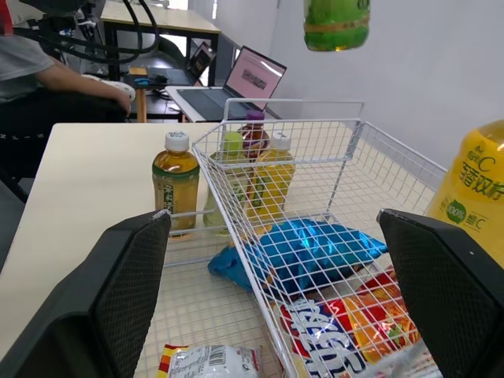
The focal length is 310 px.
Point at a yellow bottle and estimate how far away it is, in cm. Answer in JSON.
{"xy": [468, 201], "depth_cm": 18.7}
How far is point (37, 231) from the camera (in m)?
0.408
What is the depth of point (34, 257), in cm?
37.3
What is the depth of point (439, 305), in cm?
7.1
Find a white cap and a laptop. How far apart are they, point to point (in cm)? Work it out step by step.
White cap: pixel (177, 139), depth: about 37.0 cm
Laptop: pixel (256, 75), depth: about 120.7 cm
Gap across the image: about 40.1 cm
Depth gap = 120.7 - 37.0 = 83.7 cm
Distance = sqrt(gap across the image^2 + depth gap^2) = sqrt(40.1^2 + 83.7^2) = 92.8 cm
